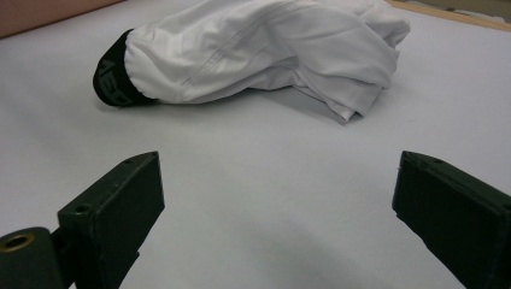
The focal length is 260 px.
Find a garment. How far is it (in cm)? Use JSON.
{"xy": [315, 45], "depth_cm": 17.7}
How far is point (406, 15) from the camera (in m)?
0.339
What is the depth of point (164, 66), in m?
0.183
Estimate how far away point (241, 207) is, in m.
0.149
